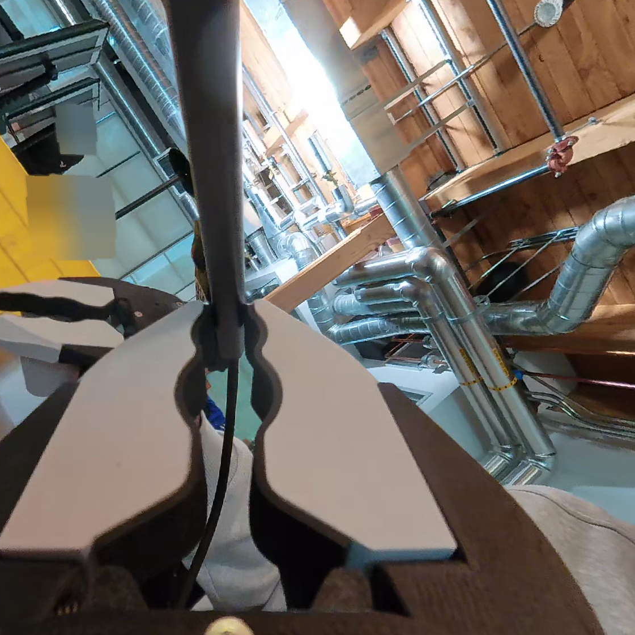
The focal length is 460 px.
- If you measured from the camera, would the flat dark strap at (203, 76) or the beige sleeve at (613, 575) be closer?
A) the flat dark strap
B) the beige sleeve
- A) the flat dark strap
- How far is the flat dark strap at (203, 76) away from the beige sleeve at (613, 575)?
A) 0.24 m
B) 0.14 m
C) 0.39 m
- C) 0.39 m
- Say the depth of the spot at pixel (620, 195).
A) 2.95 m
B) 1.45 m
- A) 2.95 m
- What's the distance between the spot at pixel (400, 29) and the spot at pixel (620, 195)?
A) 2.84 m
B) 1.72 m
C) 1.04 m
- B) 1.72 m
